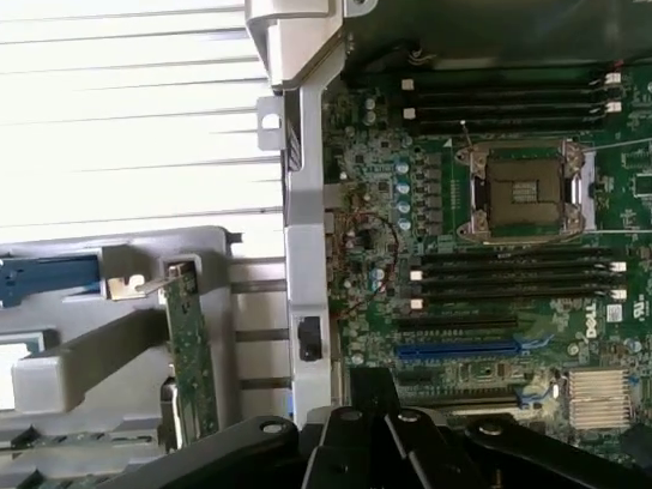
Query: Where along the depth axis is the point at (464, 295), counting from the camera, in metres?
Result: 0.356 metres.
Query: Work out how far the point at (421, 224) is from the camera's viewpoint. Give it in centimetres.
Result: 35.6 centimetres.
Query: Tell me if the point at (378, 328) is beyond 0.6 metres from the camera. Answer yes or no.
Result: No.
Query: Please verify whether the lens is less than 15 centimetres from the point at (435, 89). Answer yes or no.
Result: No.
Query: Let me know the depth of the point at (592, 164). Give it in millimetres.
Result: 343 millimetres.
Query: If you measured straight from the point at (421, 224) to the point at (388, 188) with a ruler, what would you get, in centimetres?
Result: 3.7 centimetres.
